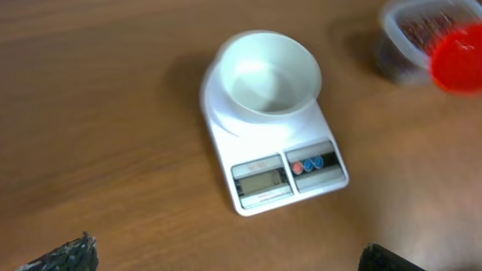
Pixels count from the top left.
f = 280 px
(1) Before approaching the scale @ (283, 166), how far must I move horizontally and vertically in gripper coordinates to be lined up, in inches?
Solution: right: 2.5 inches, down: 3.7 inches
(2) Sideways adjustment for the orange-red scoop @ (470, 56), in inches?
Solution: right: 8.0 inches
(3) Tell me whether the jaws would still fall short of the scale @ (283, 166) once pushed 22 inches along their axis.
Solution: no
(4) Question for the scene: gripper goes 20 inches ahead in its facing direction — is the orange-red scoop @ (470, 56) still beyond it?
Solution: no
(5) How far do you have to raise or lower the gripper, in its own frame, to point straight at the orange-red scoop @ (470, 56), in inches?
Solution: up: 1.7 inches
